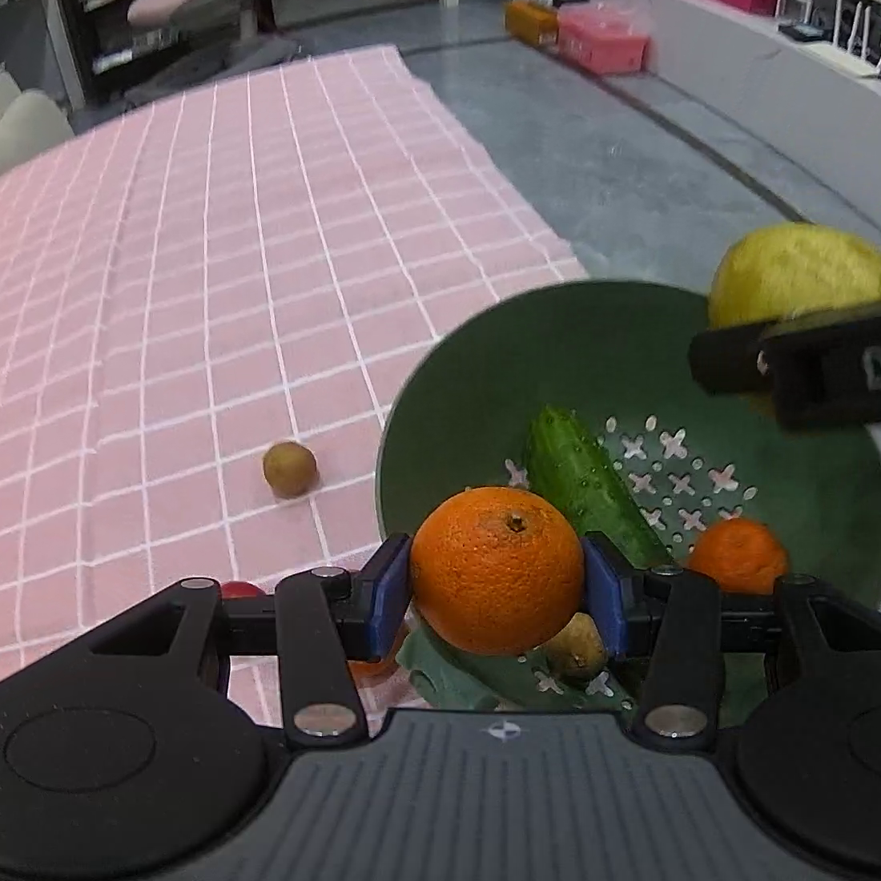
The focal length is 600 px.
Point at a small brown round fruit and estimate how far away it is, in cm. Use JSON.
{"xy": [290, 468], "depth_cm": 27.7}
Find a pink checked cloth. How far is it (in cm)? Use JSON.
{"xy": [180, 287], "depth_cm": 39.4}
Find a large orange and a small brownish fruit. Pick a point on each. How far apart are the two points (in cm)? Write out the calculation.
Large orange: at (498, 569), depth ≈ 12.6 cm
Small brownish fruit: at (578, 645), depth ≈ 21.9 cm
Difference across the image ≈ 6.6 cm
Depth difference = 21.9 - 12.6 = 9.3 cm
Straight-line distance = √(difference across the image² + depth difference²) = √(6.6² + 9.3²) = 11.4 cm
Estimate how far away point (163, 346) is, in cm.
35.5
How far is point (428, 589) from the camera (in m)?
0.132
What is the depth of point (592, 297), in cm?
27.2
